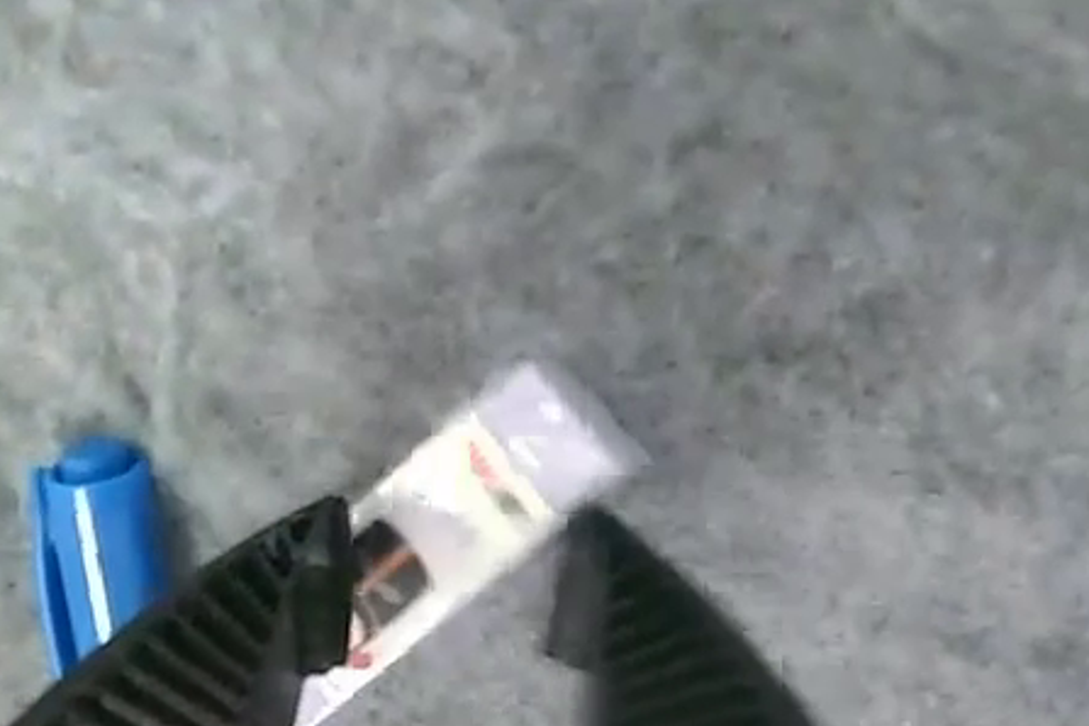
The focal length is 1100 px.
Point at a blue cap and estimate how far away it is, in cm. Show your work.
Pixel: (103, 571)
Opposite edges: (35, 562), (160, 543)
Apparent size = √((160 - 35)² + (562 - 543)²) = 126 px
True size ≈ 1.5 cm
Distance from the camera = focal length × true size / apparent size = 1100 × 1.5 / 126 = 13.1 cm
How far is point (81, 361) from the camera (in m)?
0.13
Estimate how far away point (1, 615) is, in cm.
14.2
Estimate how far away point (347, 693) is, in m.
0.13
